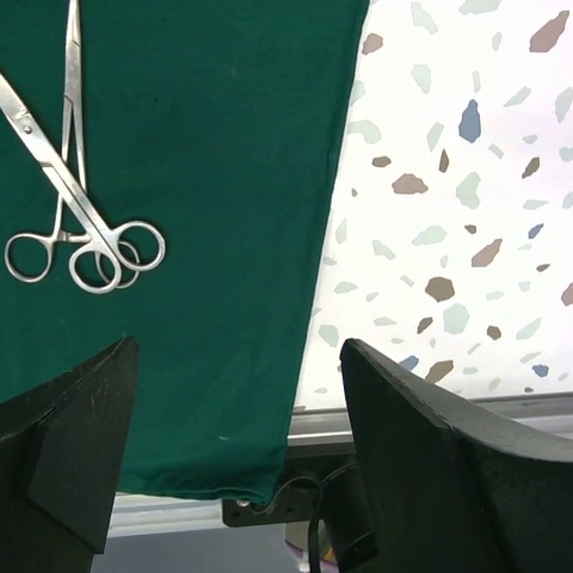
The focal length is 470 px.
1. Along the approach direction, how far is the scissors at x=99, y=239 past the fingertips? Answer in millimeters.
Approximately 99 millimeters.
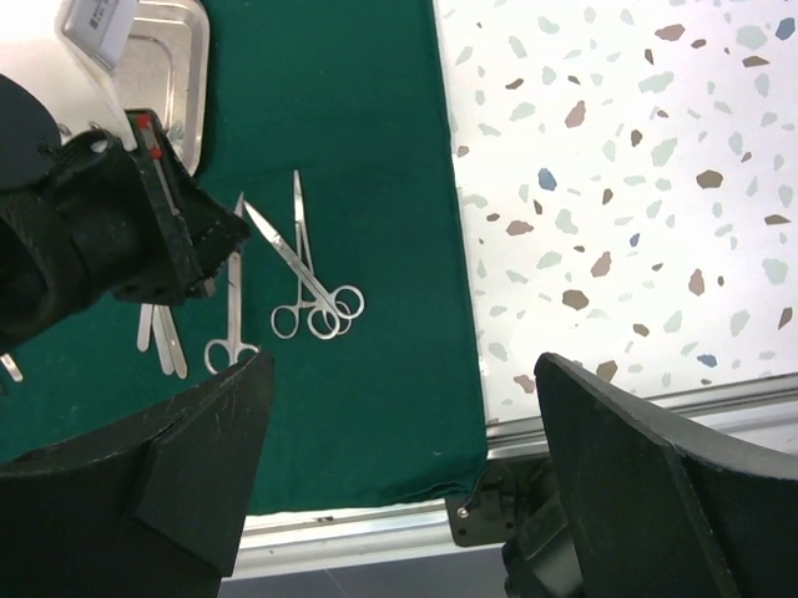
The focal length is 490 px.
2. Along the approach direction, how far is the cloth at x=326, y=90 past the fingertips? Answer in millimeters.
Approximately 309 millimeters.
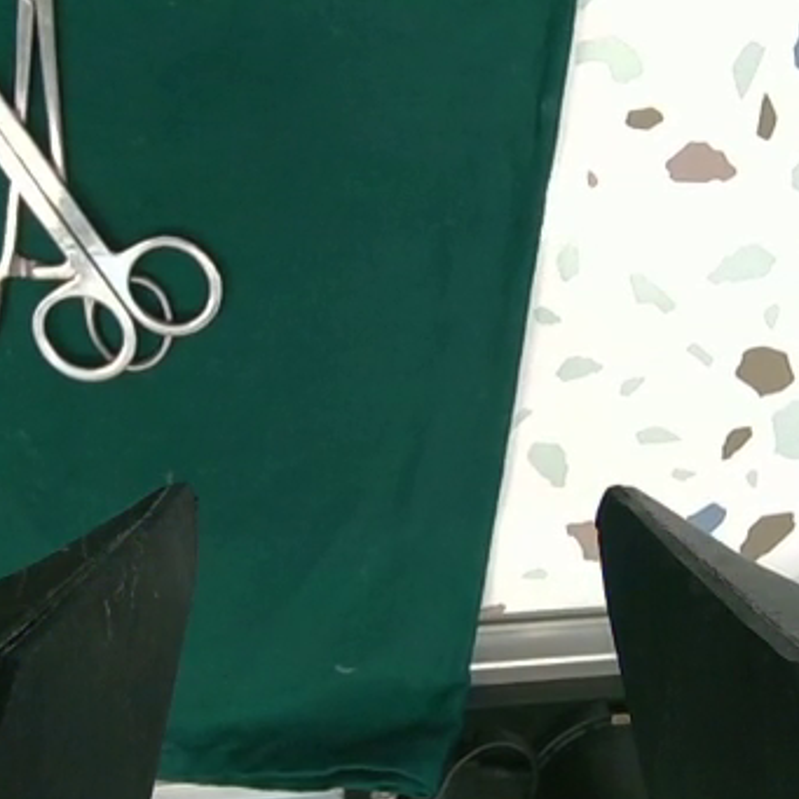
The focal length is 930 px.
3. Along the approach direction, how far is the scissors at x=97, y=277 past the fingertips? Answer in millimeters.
Approximately 102 millimeters.
